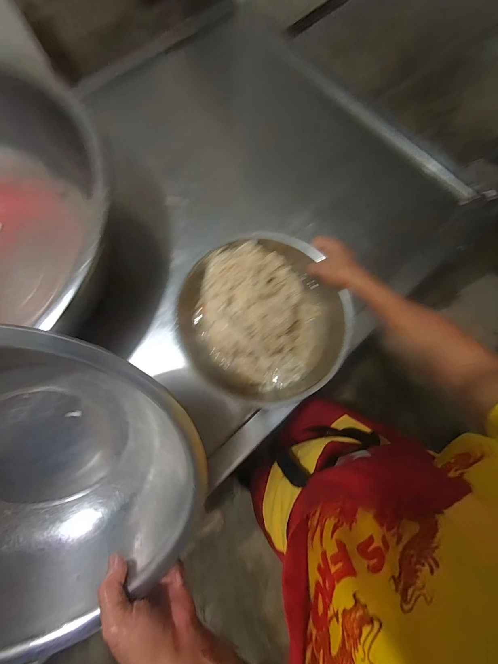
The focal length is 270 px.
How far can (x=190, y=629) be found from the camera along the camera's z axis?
287 millimetres

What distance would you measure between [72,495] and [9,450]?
9.7cm

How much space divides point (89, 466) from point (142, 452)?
71 mm

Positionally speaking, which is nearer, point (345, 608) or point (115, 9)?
point (345, 608)

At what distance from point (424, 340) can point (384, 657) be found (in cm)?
36.1

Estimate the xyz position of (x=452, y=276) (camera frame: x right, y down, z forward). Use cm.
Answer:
(119.3, -32.4, 156.8)

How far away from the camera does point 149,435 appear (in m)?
0.349

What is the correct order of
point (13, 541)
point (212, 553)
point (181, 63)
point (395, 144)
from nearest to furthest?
point (13, 541)
point (395, 144)
point (181, 63)
point (212, 553)

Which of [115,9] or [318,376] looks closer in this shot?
[318,376]

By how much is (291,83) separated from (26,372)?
44.49 inches

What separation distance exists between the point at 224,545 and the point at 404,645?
4.218 ft

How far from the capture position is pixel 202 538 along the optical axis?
3.809ft

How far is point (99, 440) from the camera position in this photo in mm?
352

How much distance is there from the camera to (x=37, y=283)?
60.1 centimetres

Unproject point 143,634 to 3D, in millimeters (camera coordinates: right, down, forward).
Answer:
(-104, 298, 263)

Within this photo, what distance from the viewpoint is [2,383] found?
0.920 feet

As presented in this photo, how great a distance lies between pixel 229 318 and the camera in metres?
0.492

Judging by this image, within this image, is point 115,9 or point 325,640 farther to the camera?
point 115,9

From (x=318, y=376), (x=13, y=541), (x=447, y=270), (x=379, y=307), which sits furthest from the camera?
(x=447, y=270)

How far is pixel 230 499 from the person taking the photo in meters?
1.218

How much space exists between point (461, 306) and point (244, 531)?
5.728 ft

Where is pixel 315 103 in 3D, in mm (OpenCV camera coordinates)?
(217, -744, 871)

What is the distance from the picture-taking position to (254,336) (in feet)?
1.637
